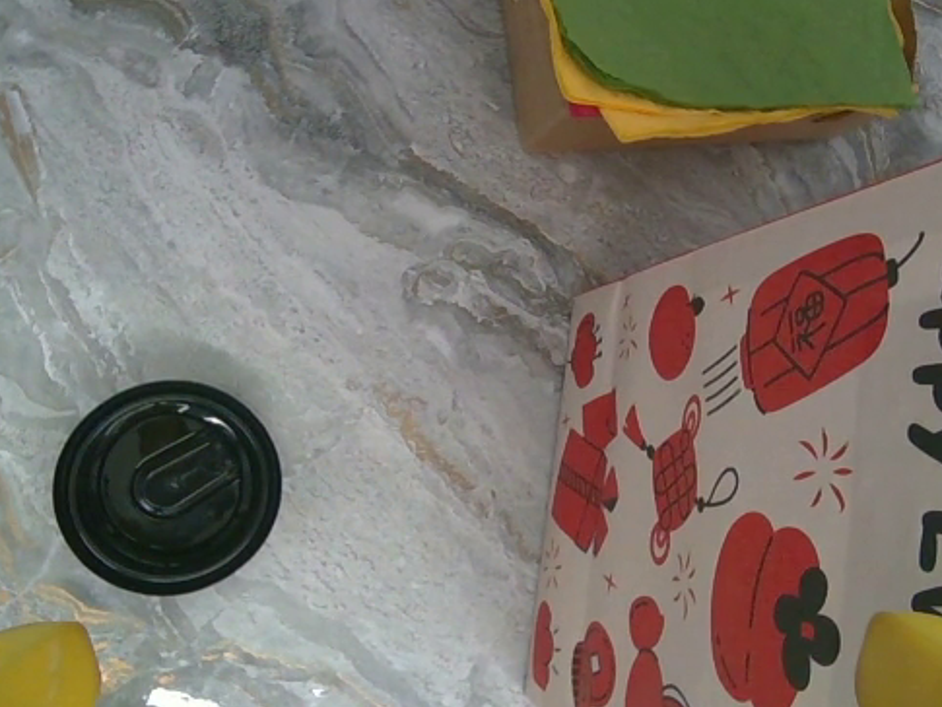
Estimate how much forward motion is left before the fingertips draw level with the loose black lid seen at (x=168, y=490). Answer in cm. A rough figure will do. Tell me briefly.
=> Approx. 21cm.
Tell me the sideways distance I'd have to cover to line up with the loose black lid seen at (x=168, y=490). Answer in cm. A rough figure will do. Tell me briefly.
=> Best guess: 13cm to the left.
